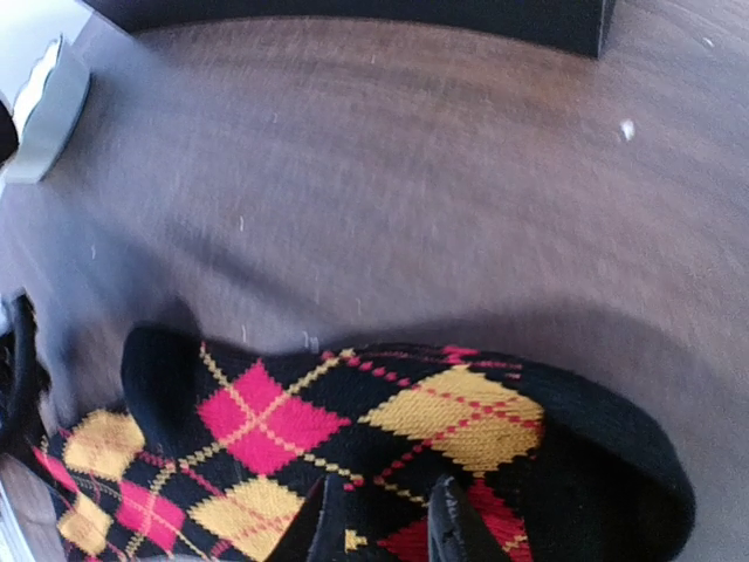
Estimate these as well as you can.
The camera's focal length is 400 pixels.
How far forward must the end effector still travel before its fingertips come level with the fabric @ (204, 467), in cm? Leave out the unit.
1.8
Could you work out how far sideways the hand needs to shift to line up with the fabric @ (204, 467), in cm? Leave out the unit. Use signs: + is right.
-6.2
